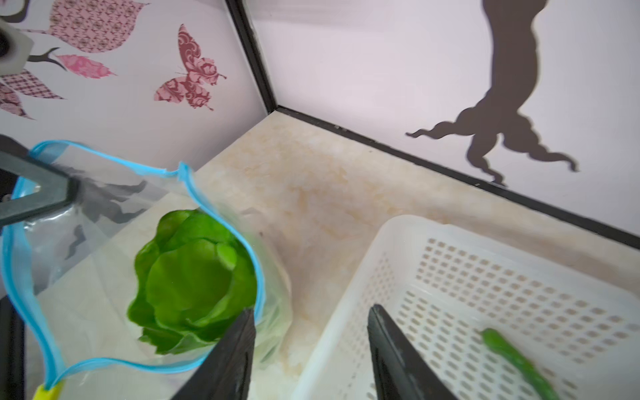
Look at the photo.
How far does the camera sit from the point at (474,277)? No need to be exact.
254 millimetres

The point at (158,28) and the point at (214,65): how much farther off is the second one? No need to be exact.
109 millimetres

The point at (144,97) is how far from the camera? No need to be exact.
522 millimetres

The point at (158,28) is how far from the point at (95,79)? No need to be exact.
164 millimetres

